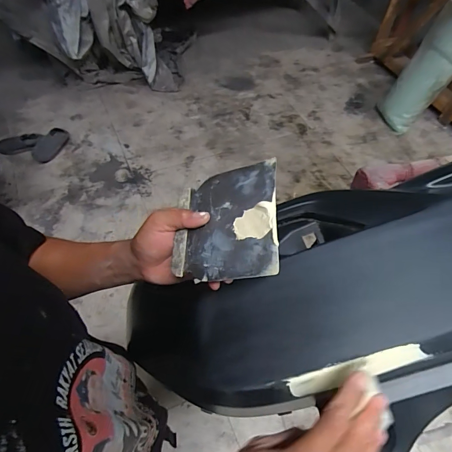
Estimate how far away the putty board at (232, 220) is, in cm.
34.4
